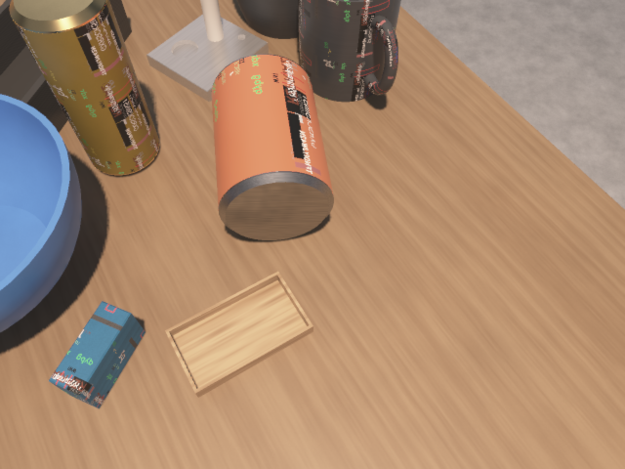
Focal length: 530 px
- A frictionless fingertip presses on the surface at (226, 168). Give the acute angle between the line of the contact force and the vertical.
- 51°.
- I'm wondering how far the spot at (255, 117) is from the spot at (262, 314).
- 4.9 inches.
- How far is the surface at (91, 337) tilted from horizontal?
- 0°.
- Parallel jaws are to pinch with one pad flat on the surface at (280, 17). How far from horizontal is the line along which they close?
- 10°.
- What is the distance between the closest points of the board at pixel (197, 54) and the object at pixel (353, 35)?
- 1.3 inches.
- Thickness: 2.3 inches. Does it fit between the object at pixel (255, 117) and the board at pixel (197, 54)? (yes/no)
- No.
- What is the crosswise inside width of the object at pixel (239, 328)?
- 1.6 inches.
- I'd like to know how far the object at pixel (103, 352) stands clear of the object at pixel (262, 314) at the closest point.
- 0.6 inches.
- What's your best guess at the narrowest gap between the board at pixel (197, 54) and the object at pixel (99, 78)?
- 2.0 inches.
